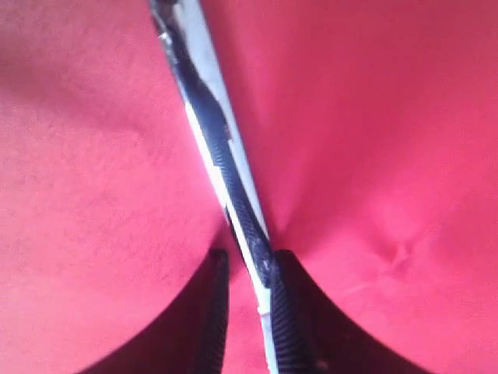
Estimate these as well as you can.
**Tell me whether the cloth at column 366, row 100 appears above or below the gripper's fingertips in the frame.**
Above

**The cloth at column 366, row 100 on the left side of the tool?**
No

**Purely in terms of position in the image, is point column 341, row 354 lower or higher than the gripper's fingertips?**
Lower

